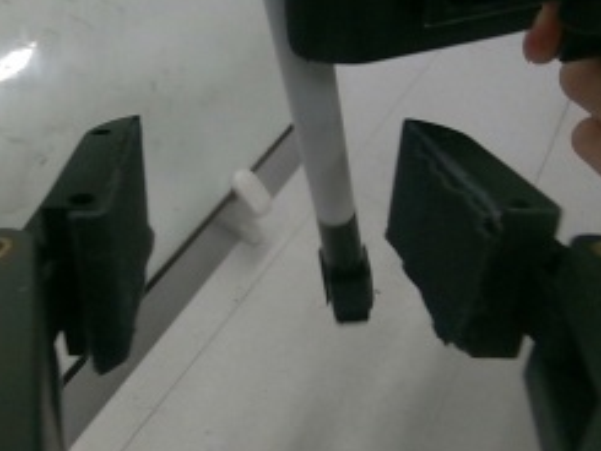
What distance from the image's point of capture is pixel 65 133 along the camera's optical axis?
7.05 inches

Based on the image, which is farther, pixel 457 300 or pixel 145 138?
pixel 145 138

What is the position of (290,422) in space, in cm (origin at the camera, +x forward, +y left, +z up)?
(21.0, 0.4, -7.7)

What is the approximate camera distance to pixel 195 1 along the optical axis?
23.0 cm

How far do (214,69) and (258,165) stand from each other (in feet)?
0.16

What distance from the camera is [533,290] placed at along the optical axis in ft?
0.29

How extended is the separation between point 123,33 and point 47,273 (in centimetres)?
15.1

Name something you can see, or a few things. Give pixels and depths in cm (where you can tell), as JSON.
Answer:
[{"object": "white clip", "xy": [251, 192], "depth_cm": 23.2}, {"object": "white marker", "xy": [312, 123]}]

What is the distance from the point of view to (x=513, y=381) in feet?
0.81

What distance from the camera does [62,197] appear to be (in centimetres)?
8.3

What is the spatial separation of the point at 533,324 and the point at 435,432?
152mm

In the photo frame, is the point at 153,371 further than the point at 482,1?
Yes

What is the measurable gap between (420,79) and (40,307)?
0.34 m

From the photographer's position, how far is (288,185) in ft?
0.94

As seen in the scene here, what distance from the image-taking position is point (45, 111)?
17.5 centimetres

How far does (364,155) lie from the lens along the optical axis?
313 millimetres

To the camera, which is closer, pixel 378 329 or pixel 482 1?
pixel 482 1

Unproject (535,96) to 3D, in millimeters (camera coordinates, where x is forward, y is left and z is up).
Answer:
(390, -163, 90)
